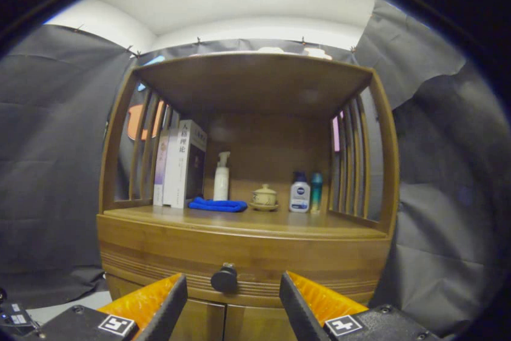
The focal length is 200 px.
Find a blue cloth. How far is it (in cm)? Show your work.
Location: (213, 205)
Endpoints: (190, 202), (246, 207)
Apparent span = √((246 - 190)² + (207 - 202)²) = 56 px
True span ≈ 14.7 cm
Depth = focal length × true span / apparent span = 200 × 14.7 / 56 = 52.5 cm
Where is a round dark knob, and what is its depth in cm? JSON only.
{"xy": [223, 278], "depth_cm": 24.8}
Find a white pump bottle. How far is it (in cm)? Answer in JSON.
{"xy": [221, 172], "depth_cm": 60.0}
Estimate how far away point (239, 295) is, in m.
0.28
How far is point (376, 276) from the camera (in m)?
0.25
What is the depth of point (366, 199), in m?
0.35
